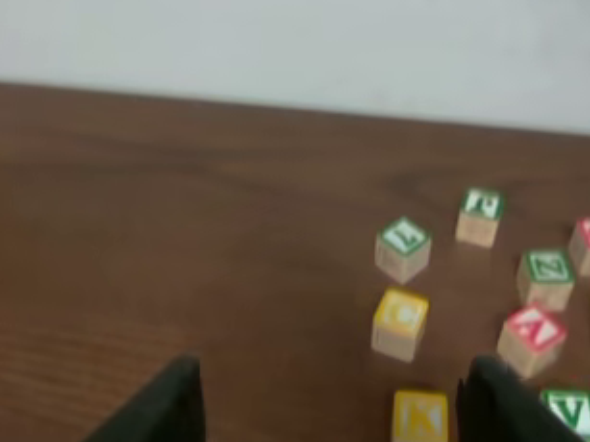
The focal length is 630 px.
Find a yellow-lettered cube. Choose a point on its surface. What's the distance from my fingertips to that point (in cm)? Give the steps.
Where the fingertips would meet: at (320, 393), depth ~ 9.5 cm
Yellow-lettered cube: at (419, 423), depth ~ 35.1 cm
Ahead = object depth - fingertip depth = 35.1 - 9.5 = 25.6 cm
Right of the fingertips ~ 5.3 cm
Down from the fingertips ~ 10.8 cm
Total distance = sqrt(ahead**2 + right**2 + down**2) = sqrt(25.6**2 + 5.3**2 + 10.8**2) = 28.3 cm
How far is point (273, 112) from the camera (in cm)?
62.9
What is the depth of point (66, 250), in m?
0.491
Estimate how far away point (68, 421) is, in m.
0.384
